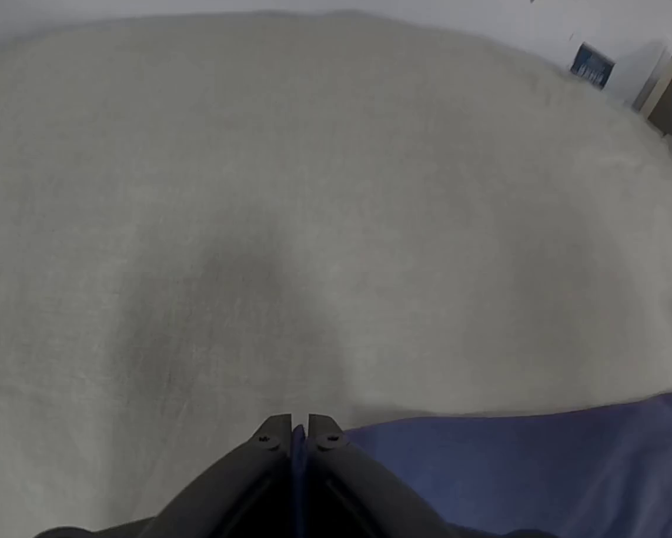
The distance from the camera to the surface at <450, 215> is 0.235 m.
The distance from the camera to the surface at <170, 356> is 0.145 m.
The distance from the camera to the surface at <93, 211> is 0.180 m.
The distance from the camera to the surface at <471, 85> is 0.405 m.
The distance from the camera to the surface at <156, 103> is 0.262 m.
